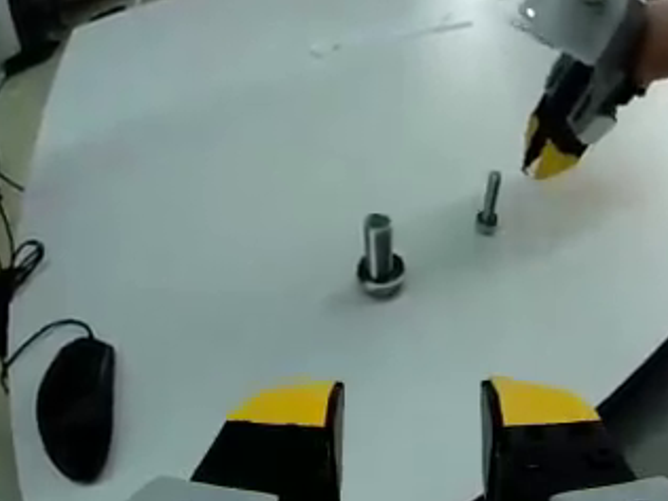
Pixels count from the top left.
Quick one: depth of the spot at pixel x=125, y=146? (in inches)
Estimated at 20.2 inches.
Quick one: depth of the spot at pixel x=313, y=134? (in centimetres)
Estimated at 49.6 centimetres.
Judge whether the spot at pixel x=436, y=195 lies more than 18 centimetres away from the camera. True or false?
true
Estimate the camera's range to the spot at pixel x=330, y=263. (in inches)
The camera is 14.5 inches from the spot at pixel x=330, y=263.
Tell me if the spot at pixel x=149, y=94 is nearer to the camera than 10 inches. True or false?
false
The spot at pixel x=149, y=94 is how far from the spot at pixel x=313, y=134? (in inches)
My estimate is 11.9 inches.
